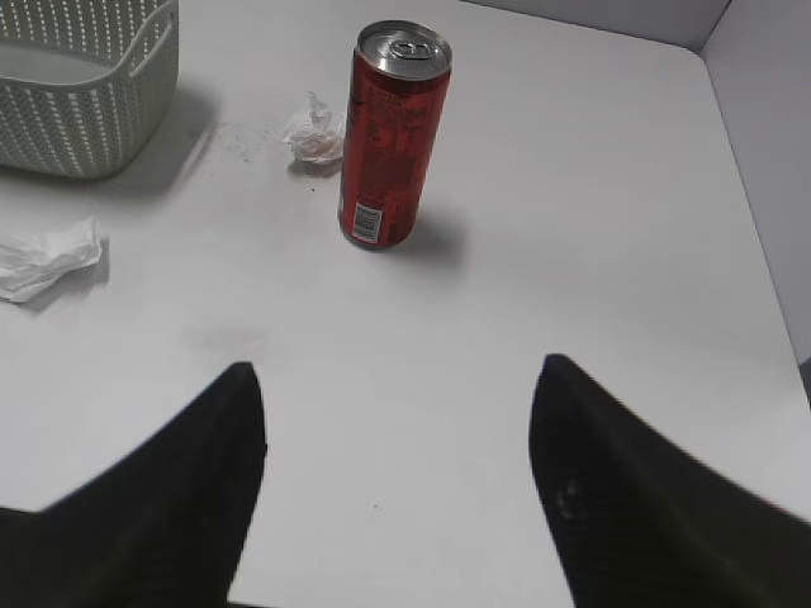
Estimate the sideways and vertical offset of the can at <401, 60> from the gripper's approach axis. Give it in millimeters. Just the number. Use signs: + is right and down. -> [5, -42]
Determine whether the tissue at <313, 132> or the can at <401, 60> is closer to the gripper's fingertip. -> can
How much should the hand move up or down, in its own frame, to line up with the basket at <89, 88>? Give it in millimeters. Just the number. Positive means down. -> -25
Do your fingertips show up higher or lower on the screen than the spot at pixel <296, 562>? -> higher
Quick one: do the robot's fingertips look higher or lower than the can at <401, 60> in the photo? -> lower
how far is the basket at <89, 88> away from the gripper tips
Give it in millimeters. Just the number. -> 331
